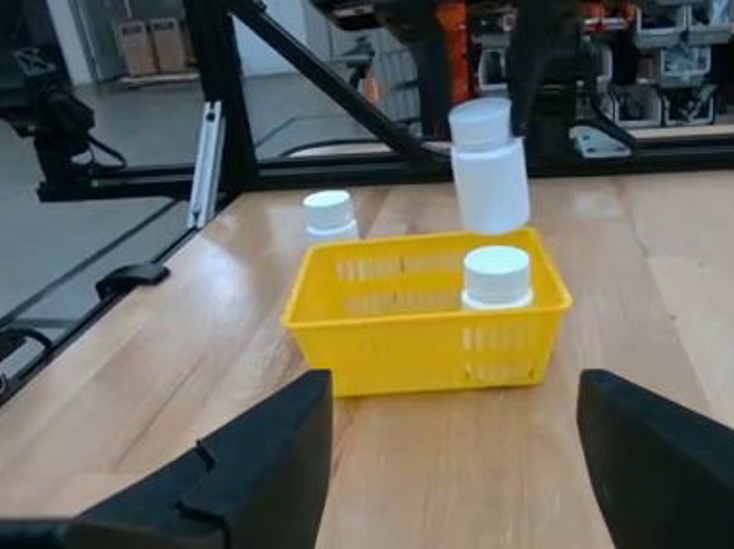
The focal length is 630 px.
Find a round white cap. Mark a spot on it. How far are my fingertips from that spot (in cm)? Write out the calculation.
Where the fingertips would meet: pixel (453, 393), depth: about 10.9 cm
Round white cap: pixel (481, 114), depth: about 33.4 cm
Forward = object depth - fingertip depth = 33.4 - 10.9 = 22.5 cm
Right of the fingertips: about 3.7 cm
Down from the fingertips: about -11.1 cm
Straight-line distance = sqrt(forward^2 + right^2 + down^2) = sqrt(22.5^2 + 3.7^2 + (-11.1)^2) = 25.4 cm
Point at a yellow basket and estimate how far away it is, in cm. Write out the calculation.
Position in the image: (383, 329)
Edge pixels: (283, 322), (569, 304)
Apparent span = sqrt((569 - 283)^2 + (322 - 304)^2) = 287 px
Real span: about 15.3 cm
Distance = focal length * real span / apparent span = 630 * 15.3 / 287 = 33.6 cm
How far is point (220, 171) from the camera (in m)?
0.724
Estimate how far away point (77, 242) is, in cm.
294.6
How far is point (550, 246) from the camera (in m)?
0.525
